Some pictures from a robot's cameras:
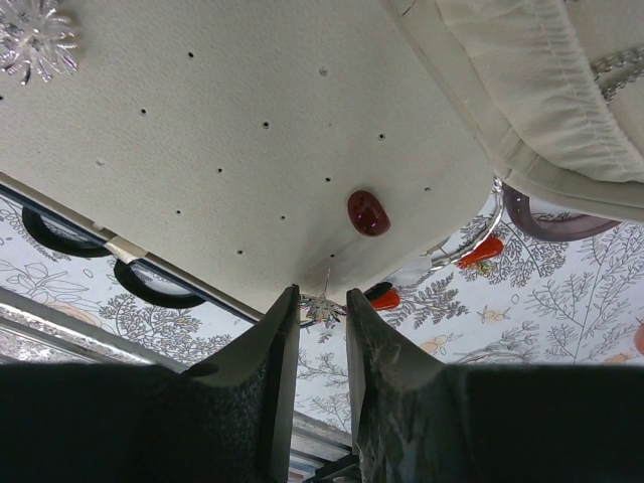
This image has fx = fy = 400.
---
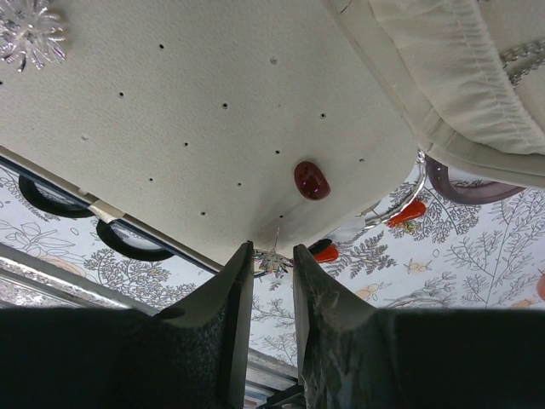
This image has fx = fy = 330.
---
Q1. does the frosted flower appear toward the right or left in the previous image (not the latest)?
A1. Left.

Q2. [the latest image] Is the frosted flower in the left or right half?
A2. Left.

